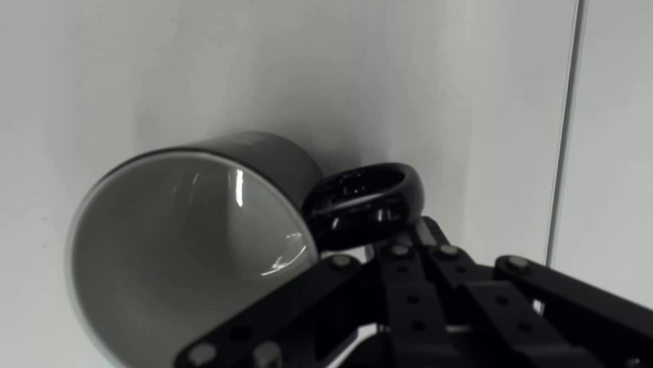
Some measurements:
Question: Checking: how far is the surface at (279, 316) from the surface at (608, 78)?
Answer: 0.196 m

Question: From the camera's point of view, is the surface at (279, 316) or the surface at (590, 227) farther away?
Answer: The surface at (590, 227)

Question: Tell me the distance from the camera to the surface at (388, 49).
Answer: 0.202 m

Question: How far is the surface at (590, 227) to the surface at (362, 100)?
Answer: 0.136 m

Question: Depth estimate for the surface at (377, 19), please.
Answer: 0.199 m

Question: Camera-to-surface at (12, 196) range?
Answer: 0.229 m

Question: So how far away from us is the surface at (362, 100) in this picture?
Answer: 0.207 m

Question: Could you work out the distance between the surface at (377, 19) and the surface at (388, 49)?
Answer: 0.015 m

